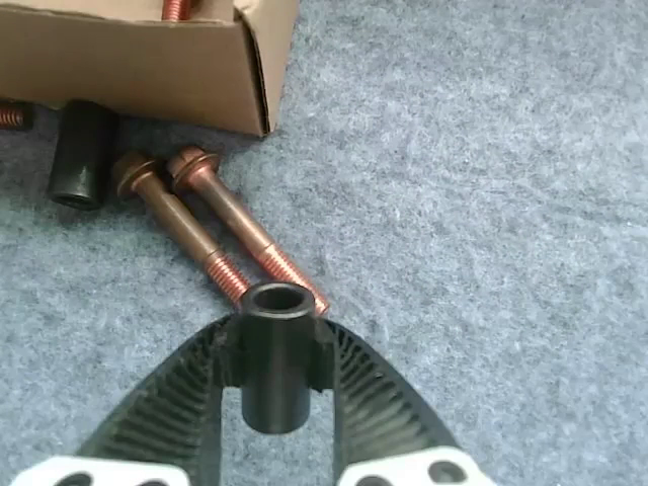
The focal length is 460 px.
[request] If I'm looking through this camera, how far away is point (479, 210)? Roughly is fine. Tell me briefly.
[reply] Roughly 17 centimeters from the viewpoint.
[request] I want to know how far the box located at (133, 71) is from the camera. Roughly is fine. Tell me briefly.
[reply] It's about 14 centimeters away.
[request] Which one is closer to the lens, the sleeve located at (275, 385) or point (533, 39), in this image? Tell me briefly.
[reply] That's the sleeve located at (275, 385).
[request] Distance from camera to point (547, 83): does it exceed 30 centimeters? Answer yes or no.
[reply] no
